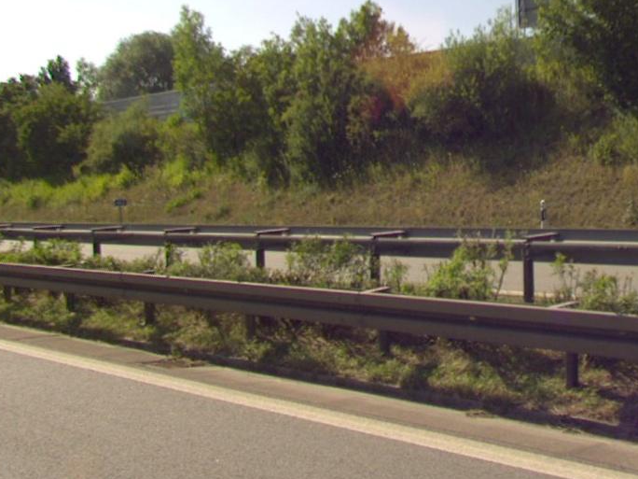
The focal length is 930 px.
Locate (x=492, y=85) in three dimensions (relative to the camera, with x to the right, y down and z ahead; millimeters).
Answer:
(6159, -5281, 32156)

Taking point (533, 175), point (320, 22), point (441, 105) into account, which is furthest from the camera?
point (320, 22)

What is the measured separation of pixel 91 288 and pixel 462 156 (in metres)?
23.2

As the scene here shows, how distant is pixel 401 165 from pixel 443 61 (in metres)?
6.54

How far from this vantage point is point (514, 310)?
711 cm

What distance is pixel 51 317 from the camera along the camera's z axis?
1306cm

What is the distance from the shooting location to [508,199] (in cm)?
2880

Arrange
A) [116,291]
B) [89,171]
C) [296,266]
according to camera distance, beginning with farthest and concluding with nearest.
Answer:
[89,171]
[116,291]
[296,266]

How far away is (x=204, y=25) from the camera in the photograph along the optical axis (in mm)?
46758

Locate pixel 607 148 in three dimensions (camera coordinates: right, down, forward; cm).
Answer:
(886, -269, 2755)

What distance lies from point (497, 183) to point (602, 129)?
149 inches

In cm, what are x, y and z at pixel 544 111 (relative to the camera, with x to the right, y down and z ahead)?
(811, -447, 3258)

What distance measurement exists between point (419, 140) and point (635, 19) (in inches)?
443

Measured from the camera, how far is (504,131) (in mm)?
32548

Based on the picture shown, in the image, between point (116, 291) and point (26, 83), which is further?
point (26, 83)

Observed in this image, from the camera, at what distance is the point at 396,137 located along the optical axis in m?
35.4

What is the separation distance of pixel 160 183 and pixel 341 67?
1442 cm

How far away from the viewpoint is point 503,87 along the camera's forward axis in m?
32.0

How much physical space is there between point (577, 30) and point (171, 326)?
2169 centimetres

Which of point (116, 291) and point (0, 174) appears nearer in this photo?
point (116, 291)

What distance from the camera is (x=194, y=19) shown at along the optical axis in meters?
47.9

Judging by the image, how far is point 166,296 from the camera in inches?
403
